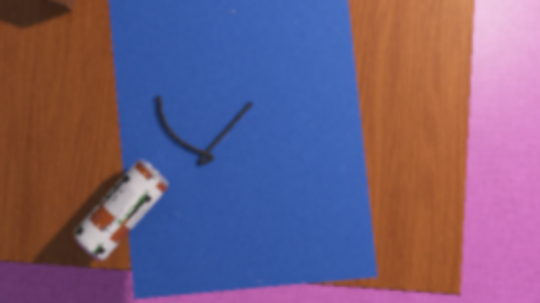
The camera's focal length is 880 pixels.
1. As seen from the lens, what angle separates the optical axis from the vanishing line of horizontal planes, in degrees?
85 degrees
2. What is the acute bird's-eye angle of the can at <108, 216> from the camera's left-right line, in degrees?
48 degrees
